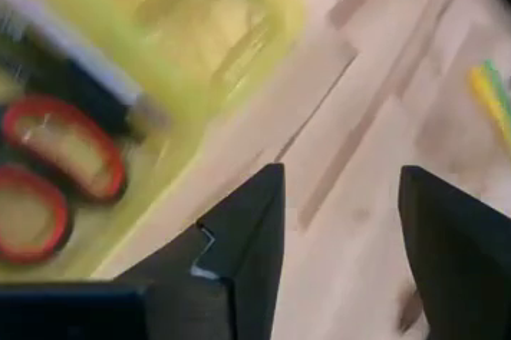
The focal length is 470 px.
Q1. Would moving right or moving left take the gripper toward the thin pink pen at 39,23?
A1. left

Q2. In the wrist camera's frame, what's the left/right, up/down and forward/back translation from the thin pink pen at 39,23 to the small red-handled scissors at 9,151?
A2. left: 0.1 inches; down: 2.4 inches; back: 0.8 inches

